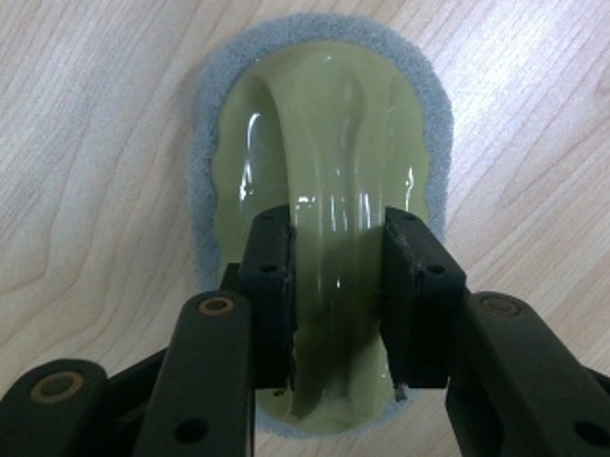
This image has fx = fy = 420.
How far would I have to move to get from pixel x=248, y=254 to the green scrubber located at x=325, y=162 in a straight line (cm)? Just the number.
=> 2.7
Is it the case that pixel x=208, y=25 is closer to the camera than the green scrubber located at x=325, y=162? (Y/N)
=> N
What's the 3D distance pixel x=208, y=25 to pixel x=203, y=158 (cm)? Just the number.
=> 4.3
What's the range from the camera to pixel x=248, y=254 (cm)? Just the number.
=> 8.3
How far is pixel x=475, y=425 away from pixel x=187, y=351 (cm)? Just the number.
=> 4.8
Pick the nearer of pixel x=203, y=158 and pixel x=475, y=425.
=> pixel x=475, y=425
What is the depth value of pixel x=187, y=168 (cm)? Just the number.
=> 14.1
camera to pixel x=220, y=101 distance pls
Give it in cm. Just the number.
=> 12.8
